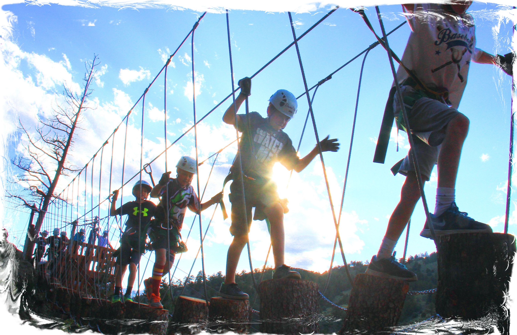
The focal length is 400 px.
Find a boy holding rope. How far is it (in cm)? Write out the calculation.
Pixel: (258, 178)
Edge pixels: (245, 298), (276, 91)
Span in the image = √((276 − 245)² + (298 − 91)²) = 209 px
True span ≈ 140.4 cm
Depth = focal length × true span / span in the image = 400 × 140.4 / 209 = 268.7 cm
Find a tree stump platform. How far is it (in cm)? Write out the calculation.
Pixel: (474, 276)
Edge pixels: (472, 318), (476, 233)
Span in the image = √((476 − 472)² + (318 − 233)²) = 85 px
True span ≈ 30.3 cm
Depth = focal length × true span / span in the image = 400 × 30.3 / 85 = 142.6 cm
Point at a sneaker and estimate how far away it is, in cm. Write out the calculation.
Pixel: (453, 223)
Edge pixels: (424, 225), (489, 225)
Span in the image = 489 − 424 = 65 px
True span ≈ 26.9 cm
Depth = focal length × true span / span in the image = 400 × 26.9 / 65 = 165.5 cm
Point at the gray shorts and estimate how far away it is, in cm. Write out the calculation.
Pixel: (424, 132)
Edge pixels: (422, 178), (428, 98)
Span in the image = √((428 − 422)² + (178 − 98)²) = 80 px
True span ≈ 39.2 cm
Depth = focal length × true span / span in the image = 400 × 39.2 / 80 = 196.0 cm
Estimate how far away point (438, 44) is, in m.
2.019
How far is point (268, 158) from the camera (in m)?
2.762
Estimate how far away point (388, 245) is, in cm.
184.4
